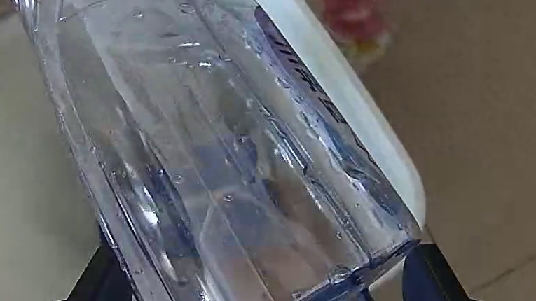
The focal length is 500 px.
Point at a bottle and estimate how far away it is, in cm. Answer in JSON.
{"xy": [250, 221], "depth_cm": 9.4}
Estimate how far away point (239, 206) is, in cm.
9.6
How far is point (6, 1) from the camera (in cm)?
24.1
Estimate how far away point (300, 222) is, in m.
0.094
